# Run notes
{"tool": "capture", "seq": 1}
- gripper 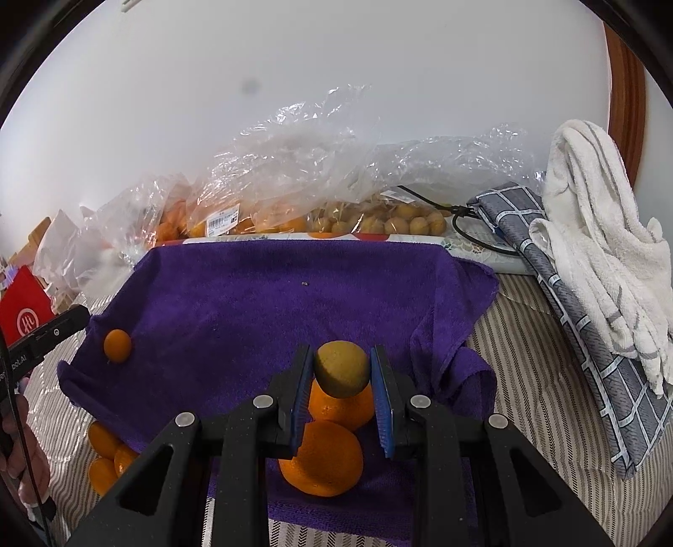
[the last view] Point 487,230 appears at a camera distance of 24.8 cm.
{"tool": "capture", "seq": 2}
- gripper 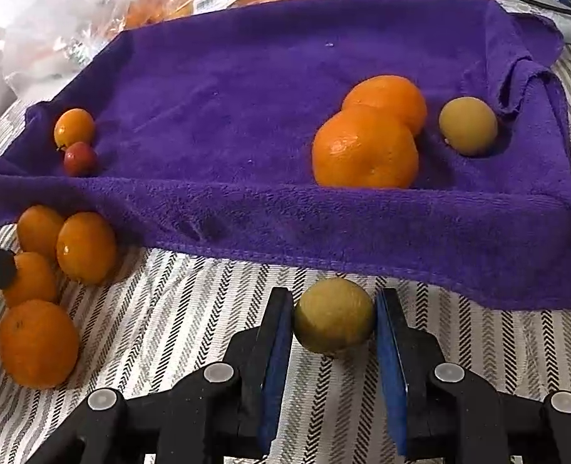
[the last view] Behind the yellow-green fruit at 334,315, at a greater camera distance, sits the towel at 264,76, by 14.1 cm.
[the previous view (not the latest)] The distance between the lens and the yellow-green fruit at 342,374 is 10.6 cm.
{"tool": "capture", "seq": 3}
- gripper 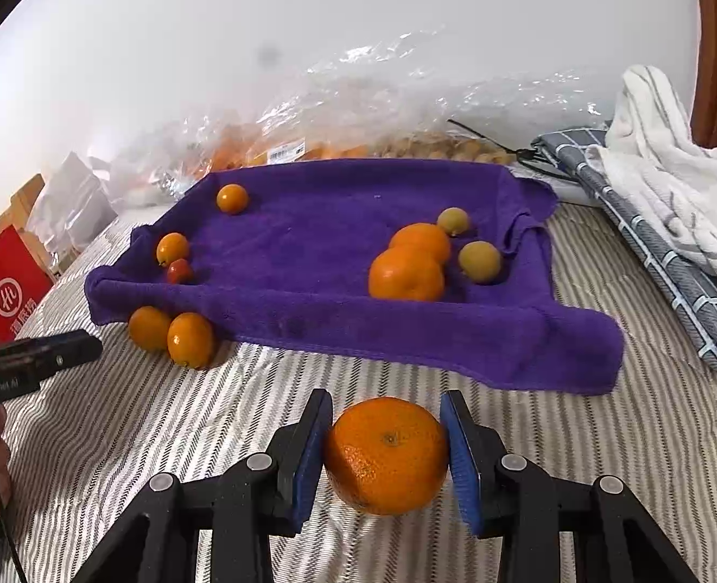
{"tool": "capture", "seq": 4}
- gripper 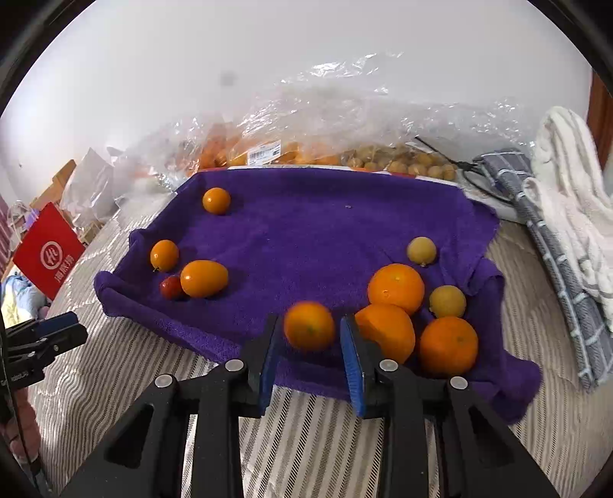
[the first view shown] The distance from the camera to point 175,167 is 34.4 cm.
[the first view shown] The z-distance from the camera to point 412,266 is 21.1 cm.
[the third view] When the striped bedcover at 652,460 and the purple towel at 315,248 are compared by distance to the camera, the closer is the striped bedcover.
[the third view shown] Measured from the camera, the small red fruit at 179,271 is 23.9 cm away.
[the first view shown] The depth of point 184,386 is 16.3 cm.
